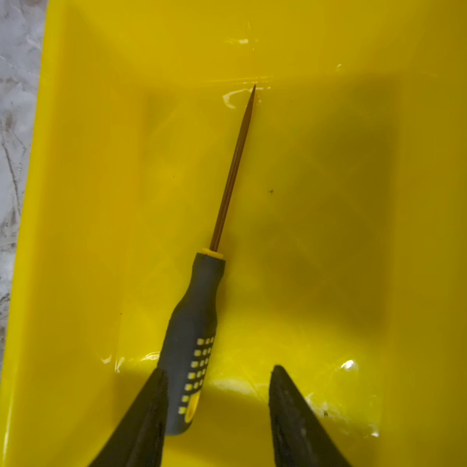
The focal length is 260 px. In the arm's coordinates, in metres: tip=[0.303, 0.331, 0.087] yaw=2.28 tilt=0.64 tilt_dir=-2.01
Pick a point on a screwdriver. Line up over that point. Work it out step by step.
Screwdriver: at (191, 328)
Spot straight below the gripper: (252, 336)
Gap right in the image ≈ -0.028 m
Gap up in the image ≈ 0.007 m
Image right, in the arm's axes = (cos(yaw), sin(yaw)) = (cos(2.28), sin(2.28)) = (-0.651, 0.759)
Image up, in the arm's axes = (-sin(yaw), cos(yaw)) = (-0.759, -0.651)
Move = gap right · image right + gap up · image up = -0.028 · (-0.651, 0.759) + 0.007 · (-0.759, -0.651) = (0.013, -0.026) m
Target = tip + move = (0.303, 0.331) + (0.013, -0.026) = (0.316, 0.305) m
Distance to move = √(0.013² + (-0.026)²) = 0.029 m
Lined up before the move (within 0.02 m)? 0.029 ≥ 0.02, so no
